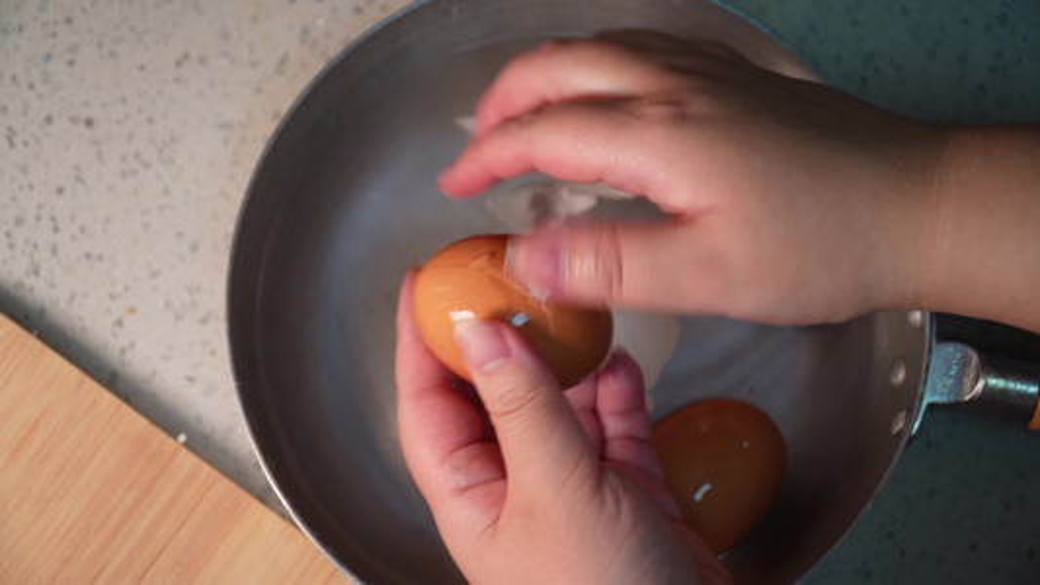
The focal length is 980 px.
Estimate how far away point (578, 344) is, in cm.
27.0
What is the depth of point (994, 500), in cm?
31.5
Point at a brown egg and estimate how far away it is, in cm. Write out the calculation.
Position in the image: (508, 303)
Edges: (418, 275), (607, 351)
Apparent size = √((607 − 418)² + (351 − 275)²) = 204 px
Real size ≈ 5.5 cm
Depth = focal length × real size / apparent size = 980 × 5.5 / 204 = 26.4 cm
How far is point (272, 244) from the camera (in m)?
0.31
